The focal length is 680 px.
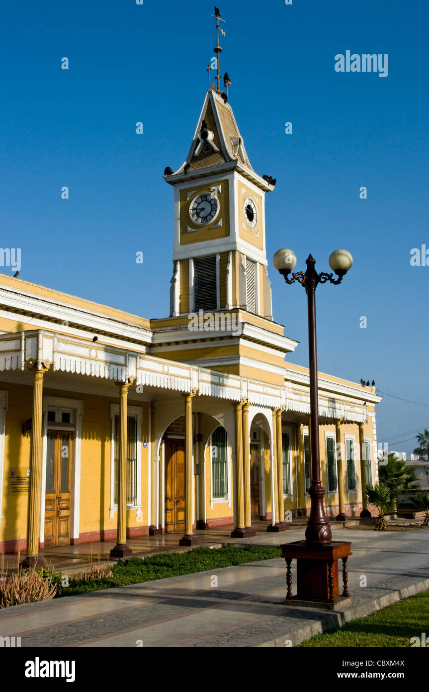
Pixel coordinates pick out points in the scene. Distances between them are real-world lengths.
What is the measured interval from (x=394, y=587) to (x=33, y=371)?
648 centimetres

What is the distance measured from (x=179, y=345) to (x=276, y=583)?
381 inches

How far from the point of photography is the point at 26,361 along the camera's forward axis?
11219mm

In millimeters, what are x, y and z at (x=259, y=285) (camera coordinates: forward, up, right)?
(21391, 1899, 1407)

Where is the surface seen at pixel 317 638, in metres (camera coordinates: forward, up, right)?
(6.70, -2.88, 1.02)

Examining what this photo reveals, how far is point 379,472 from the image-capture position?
24016 mm

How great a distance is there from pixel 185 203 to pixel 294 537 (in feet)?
35.3

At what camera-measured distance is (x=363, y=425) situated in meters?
25.3

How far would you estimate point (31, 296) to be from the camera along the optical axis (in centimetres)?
1447

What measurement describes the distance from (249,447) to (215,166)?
28.6ft

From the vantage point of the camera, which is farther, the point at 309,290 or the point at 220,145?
the point at 220,145

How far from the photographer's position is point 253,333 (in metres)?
18.6

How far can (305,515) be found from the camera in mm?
25453

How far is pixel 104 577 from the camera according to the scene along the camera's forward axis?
34.6ft

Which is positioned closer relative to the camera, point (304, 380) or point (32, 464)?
point (32, 464)

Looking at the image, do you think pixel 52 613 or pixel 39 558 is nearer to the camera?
pixel 52 613

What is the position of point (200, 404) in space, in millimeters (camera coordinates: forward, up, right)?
(17938, -1553, -367)

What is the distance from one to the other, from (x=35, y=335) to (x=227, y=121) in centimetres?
1417

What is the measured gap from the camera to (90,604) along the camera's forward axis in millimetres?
8430

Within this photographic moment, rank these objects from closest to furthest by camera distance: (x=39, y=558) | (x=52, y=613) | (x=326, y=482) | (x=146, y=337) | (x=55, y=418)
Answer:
(x=52, y=613), (x=39, y=558), (x=55, y=418), (x=146, y=337), (x=326, y=482)

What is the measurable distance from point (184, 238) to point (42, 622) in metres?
15.4

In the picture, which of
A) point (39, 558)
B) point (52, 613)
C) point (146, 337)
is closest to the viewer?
point (52, 613)
